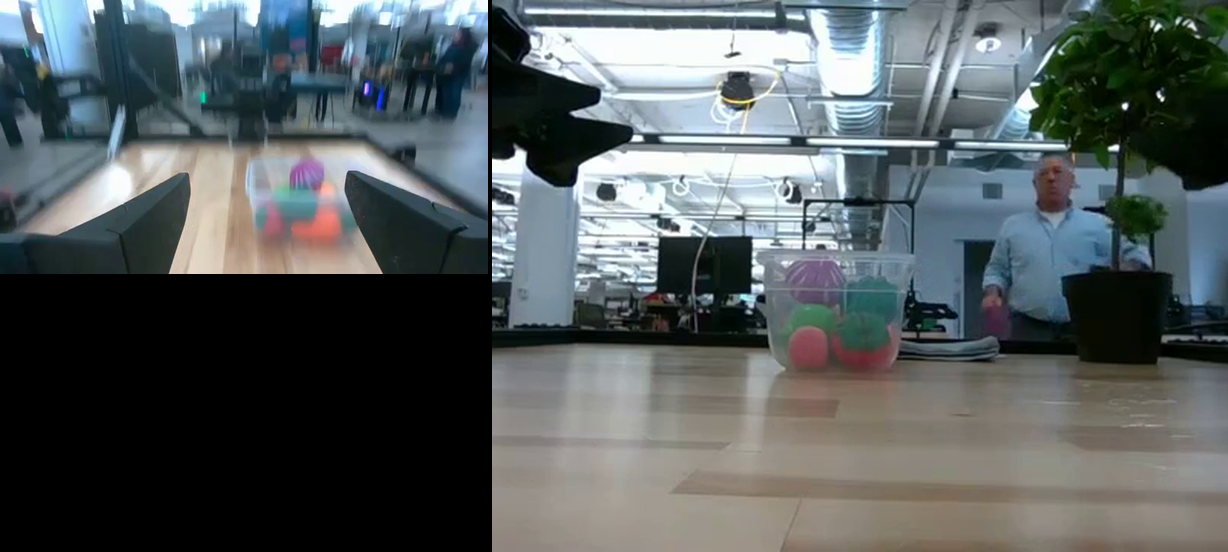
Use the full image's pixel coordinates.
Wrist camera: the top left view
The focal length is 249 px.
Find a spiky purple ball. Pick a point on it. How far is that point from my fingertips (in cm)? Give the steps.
Where the fingertips would meet: at (268, 181), depth ≈ 10.9 cm
Spiky purple ball: at (307, 174), depth ≈ 37.0 cm
Ahead = object depth − fingertip depth = 37.0 − 10.9 = 26.1 cm
Right of the fingertips ≈ 8.3 cm
Down from the fingertips ≈ 3.4 cm
Distance = √(ahead² + right² + down²) = √(26.1² + 8.3² + 3.4²) = 27.6 cm
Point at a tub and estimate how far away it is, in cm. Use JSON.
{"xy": [301, 202], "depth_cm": 31.9}
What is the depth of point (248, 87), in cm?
60.9
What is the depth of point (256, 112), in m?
0.748
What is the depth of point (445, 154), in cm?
292.7
